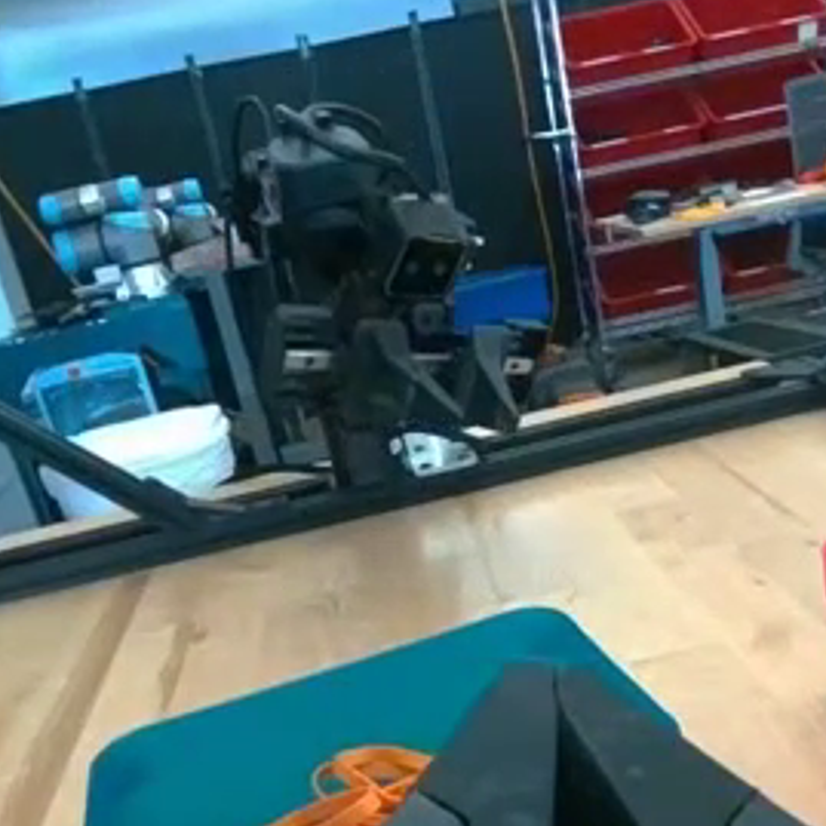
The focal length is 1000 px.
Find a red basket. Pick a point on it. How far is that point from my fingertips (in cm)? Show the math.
Where the fingertips would meet: pixel (557, 705), depth ≈ 10.9 cm
Red basket: pixel (634, 38), depth ≈ 348.2 cm
Forward = object depth - fingertip depth = 348.2 - 10.9 = 337.3 cm
Right of the fingertips ≈ 59.9 cm
Down from the fingertips ≈ -175.8 cm
Total distance = √(forward² + right² + down²) = √(337.3² + 59.9² + (-175.8)²) = 385.1 cm
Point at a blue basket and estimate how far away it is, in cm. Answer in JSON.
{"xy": [397, 698], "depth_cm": 39.2}
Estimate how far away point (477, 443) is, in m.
0.782
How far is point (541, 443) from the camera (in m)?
0.787
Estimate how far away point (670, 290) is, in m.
3.627
